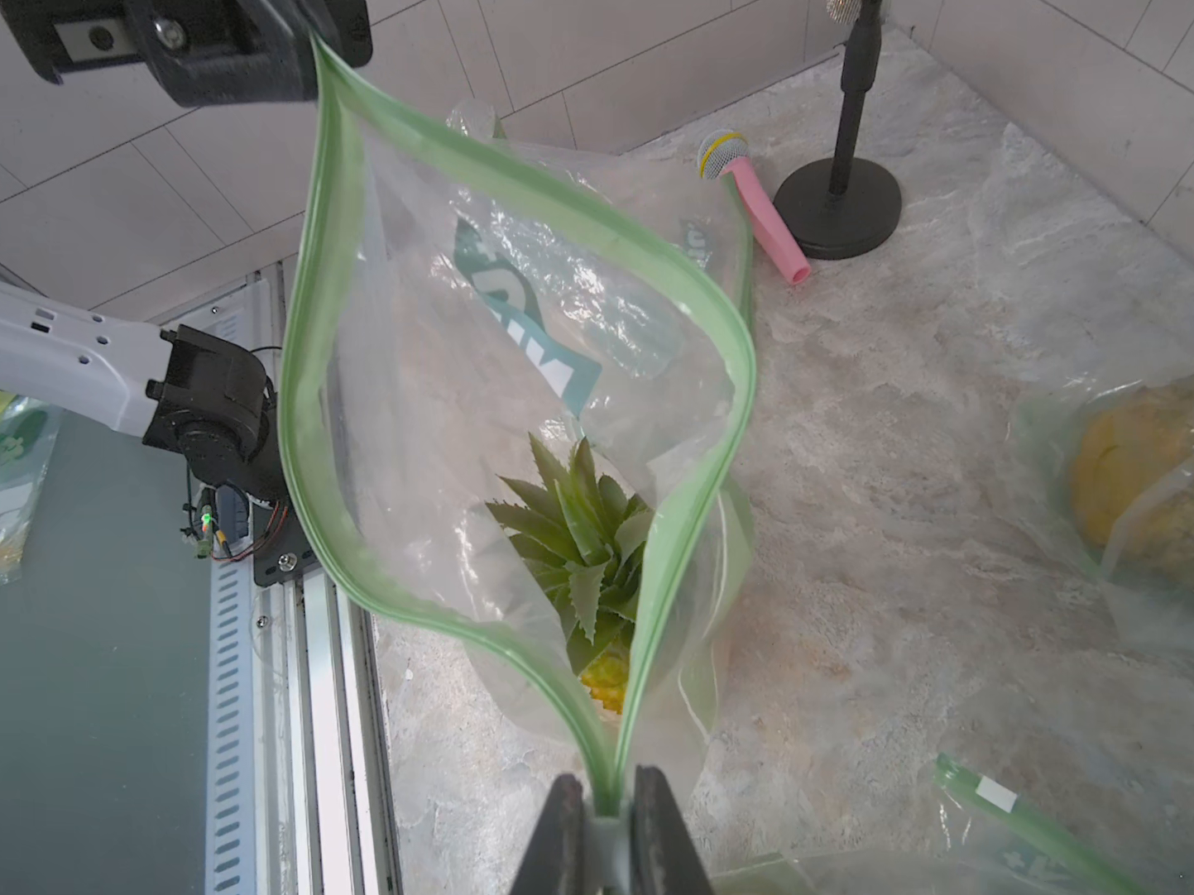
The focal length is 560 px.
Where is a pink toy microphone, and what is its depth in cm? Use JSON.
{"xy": [726, 150], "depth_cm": 54.5}
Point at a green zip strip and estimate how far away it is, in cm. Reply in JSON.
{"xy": [957, 781], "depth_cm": 32.9}
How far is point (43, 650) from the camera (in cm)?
52.4
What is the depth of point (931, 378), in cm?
44.8
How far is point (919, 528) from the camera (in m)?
0.400
